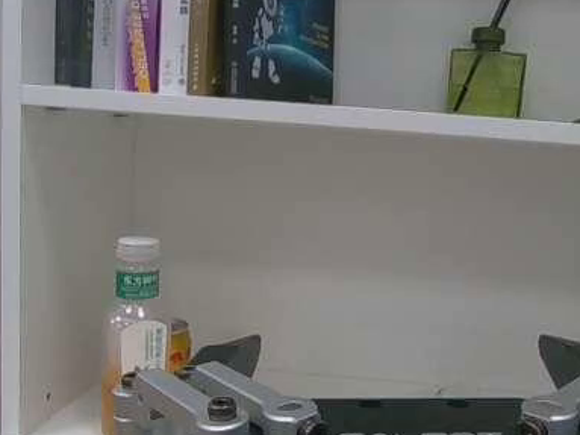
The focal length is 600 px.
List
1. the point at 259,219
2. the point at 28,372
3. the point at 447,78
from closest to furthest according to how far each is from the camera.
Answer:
the point at 28,372, the point at 447,78, the point at 259,219

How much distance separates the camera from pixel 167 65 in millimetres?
604

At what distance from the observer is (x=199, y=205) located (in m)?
0.800

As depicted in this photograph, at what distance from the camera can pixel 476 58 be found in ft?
2.219

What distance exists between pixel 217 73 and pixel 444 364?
1.523 ft

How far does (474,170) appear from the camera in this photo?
0.730m

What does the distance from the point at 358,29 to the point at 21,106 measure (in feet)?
1.264

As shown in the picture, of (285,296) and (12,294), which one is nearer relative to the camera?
(12,294)

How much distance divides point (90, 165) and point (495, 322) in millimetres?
527

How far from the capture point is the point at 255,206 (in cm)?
78.7

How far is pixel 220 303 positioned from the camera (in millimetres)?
813

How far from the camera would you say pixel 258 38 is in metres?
0.596

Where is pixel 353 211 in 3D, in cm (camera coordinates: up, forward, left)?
(0.8, 76.4, -8.2)

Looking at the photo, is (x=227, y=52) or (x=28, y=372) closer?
(x=227, y=52)

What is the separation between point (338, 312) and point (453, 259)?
0.543 ft

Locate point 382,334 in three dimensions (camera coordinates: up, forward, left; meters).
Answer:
(-0.153, 0.777, -0.122)

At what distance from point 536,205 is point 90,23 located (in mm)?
549

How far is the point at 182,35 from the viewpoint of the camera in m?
0.586

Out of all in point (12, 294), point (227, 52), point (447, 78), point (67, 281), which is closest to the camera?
point (12, 294)

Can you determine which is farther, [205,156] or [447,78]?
[205,156]

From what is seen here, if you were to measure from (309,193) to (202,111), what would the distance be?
26.3 cm

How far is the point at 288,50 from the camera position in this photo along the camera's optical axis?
0.645 metres

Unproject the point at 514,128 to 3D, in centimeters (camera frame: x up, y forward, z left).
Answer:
(7.7, 49.1, -19.2)
